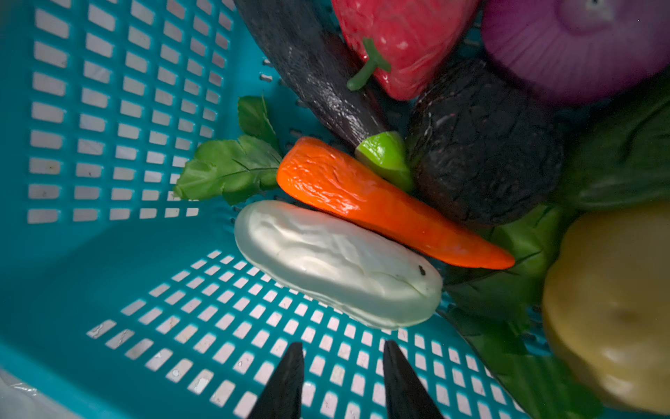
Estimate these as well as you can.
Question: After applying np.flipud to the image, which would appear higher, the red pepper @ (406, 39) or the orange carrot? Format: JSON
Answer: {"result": "the orange carrot"}

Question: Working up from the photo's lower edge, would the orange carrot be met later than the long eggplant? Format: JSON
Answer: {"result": "no"}

